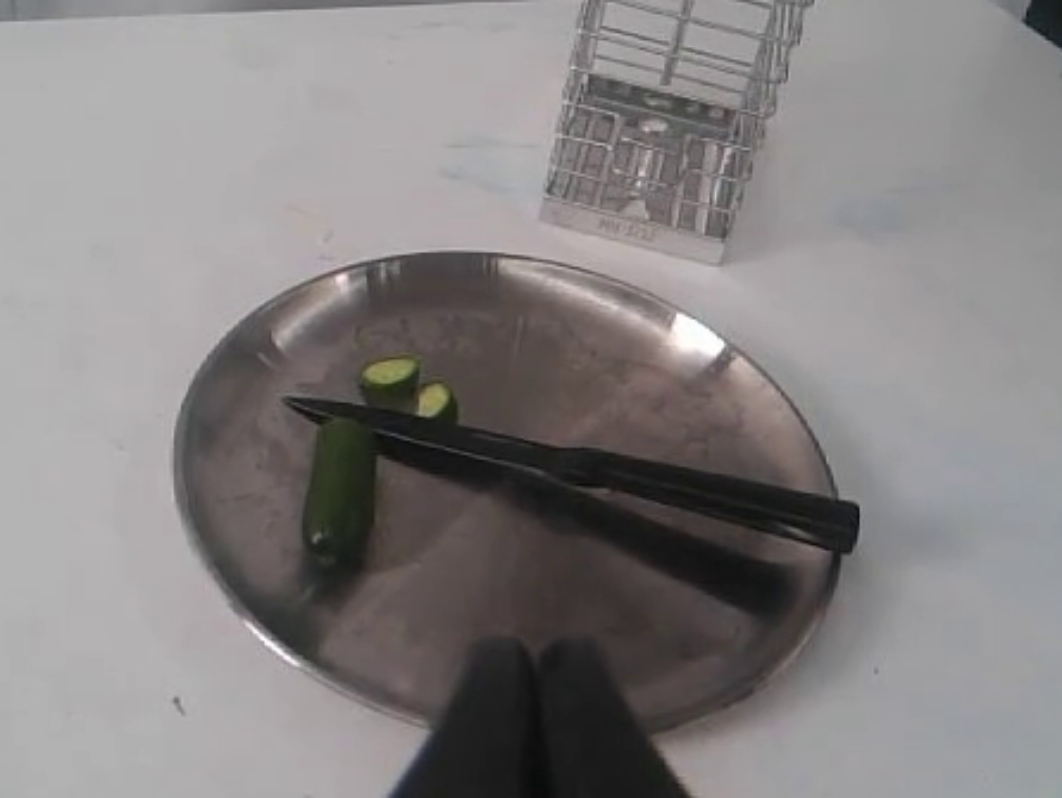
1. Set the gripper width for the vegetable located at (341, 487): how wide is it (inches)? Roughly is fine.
1
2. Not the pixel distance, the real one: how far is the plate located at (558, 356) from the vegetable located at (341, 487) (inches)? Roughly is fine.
6
